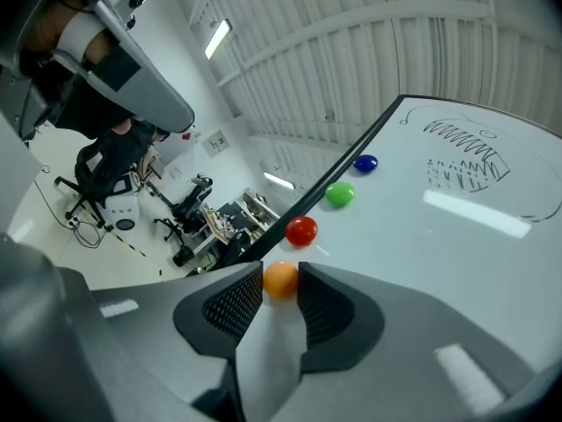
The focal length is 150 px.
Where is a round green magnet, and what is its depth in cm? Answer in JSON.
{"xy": [339, 193], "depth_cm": 14.1}
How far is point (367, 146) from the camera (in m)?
0.196
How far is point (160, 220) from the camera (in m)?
2.156
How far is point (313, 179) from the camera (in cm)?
310.3
